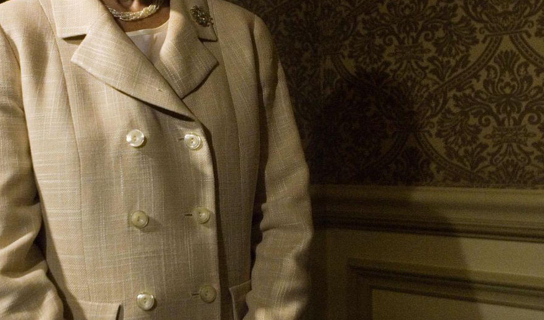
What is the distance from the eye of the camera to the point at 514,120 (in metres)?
1.85

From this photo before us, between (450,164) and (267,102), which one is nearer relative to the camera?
(267,102)

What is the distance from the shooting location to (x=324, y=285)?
2210 mm

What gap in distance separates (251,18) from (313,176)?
3.65 ft

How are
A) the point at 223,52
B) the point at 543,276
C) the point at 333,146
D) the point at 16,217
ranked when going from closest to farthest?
the point at 16,217, the point at 223,52, the point at 543,276, the point at 333,146

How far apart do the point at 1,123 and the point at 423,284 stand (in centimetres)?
134

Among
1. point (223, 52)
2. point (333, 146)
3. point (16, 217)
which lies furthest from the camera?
point (333, 146)

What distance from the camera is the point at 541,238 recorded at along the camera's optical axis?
1.81 m

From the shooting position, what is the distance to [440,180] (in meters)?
1.98

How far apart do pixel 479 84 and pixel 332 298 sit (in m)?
0.71

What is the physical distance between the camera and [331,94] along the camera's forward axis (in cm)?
220

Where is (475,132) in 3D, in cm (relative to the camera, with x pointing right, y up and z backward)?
(48, 7, -191)

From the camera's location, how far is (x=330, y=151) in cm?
221

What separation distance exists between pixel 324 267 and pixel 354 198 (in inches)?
8.8

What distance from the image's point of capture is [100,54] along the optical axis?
958 mm

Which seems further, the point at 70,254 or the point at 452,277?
the point at 452,277

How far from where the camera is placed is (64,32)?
38.6 inches

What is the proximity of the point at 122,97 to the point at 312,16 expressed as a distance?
4.34 ft

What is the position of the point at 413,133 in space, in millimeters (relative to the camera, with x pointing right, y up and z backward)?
(357, 68, -2025)

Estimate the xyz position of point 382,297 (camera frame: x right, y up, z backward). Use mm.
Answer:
(288, -359, -2114)

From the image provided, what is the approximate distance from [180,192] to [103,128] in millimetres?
122

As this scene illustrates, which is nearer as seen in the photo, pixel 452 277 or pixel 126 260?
pixel 126 260

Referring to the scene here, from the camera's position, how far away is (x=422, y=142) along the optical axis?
2009 millimetres
